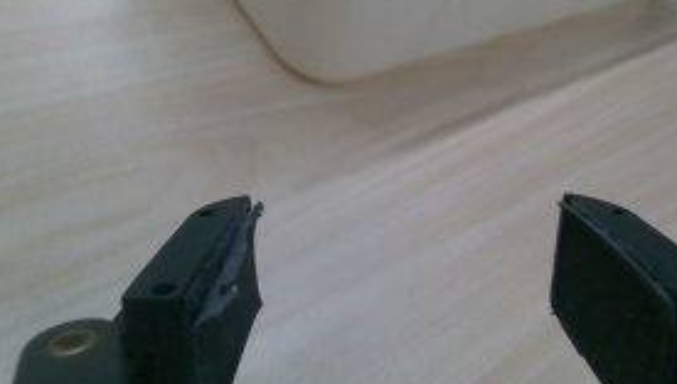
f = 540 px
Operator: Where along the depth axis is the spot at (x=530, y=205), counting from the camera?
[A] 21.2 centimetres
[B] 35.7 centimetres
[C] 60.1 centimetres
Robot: A
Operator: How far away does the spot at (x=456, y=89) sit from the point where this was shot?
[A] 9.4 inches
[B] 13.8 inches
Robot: A
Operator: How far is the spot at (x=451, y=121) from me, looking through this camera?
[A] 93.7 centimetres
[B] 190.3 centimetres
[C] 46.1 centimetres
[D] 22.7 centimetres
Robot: D
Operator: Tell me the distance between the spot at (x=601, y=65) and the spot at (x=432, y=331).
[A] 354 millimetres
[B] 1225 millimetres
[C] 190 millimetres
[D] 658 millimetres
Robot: C
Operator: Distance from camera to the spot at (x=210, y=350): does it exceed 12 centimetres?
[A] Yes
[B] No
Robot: B
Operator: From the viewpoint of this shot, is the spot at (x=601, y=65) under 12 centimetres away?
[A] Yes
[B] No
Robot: B
